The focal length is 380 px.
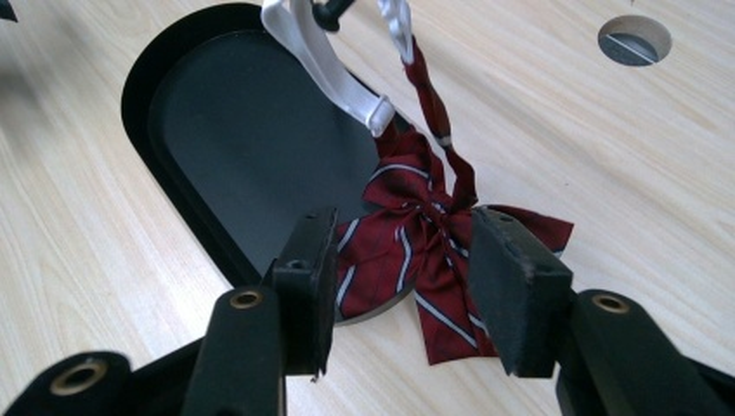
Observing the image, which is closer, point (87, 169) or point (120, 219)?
point (120, 219)

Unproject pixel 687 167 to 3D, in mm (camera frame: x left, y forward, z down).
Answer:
(-208, 243, -26)

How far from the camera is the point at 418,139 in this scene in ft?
0.735

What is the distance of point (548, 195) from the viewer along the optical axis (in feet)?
0.823

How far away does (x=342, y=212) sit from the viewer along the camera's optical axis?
266mm

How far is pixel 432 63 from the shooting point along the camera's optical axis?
303mm

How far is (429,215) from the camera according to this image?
0.212 meters

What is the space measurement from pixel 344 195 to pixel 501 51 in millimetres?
170

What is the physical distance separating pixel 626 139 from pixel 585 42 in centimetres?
8.7

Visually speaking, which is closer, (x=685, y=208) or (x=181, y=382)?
(x=181, y=382)

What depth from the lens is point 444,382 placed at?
0.727 ft

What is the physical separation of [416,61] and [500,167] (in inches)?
6.83

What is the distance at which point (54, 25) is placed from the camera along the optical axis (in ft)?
1.302

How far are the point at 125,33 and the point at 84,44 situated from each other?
46mm

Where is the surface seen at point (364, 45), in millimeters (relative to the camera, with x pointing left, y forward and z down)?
(2, 319, -137)

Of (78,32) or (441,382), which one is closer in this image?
(441,382)

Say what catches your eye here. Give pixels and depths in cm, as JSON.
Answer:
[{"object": "tabletop", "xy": [635, 39], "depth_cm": 29.4}]

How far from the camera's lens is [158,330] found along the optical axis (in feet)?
0.852
